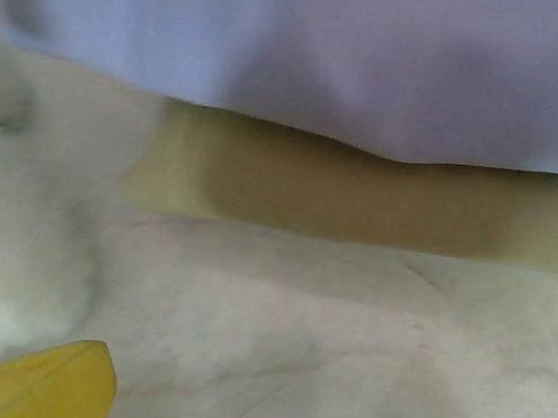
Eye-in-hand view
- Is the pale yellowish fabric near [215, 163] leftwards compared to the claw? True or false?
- true
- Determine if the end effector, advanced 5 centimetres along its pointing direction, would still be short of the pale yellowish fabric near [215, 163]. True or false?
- false
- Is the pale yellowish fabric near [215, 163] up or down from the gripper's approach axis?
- up
